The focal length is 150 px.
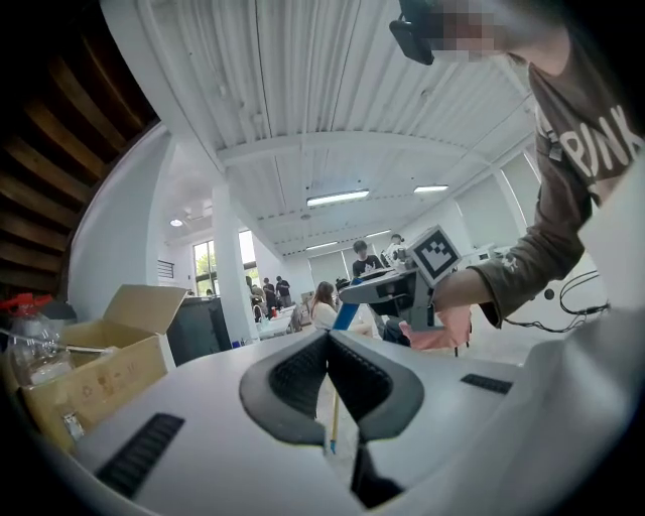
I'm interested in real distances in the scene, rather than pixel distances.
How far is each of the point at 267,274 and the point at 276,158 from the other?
3.26 m

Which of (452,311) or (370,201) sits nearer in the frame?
(452,311)

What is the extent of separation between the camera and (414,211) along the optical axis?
4.56 metres

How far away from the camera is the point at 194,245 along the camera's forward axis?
4.13 m

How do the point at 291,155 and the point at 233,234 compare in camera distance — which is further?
the point at 291,155

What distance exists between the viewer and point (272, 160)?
1.79m

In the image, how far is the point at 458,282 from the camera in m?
0.19

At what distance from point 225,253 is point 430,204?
5563mm

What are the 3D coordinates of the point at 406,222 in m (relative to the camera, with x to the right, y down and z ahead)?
(2.753, -1.207, 4.740)

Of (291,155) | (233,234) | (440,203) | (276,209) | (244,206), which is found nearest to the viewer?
(233,234)

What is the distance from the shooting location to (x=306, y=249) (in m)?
4.35

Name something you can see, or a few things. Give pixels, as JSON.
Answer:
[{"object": "red-capped bottle", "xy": [31, 343]}]

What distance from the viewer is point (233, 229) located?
1.55 metres

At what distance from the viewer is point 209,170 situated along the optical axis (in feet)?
4.28

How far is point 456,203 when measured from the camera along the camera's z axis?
3795 mm

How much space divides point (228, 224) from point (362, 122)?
203.4 centimetres

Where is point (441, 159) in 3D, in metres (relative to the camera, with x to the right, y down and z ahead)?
(2.466, -2.082, 2.422)

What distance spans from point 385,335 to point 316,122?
2806 mm
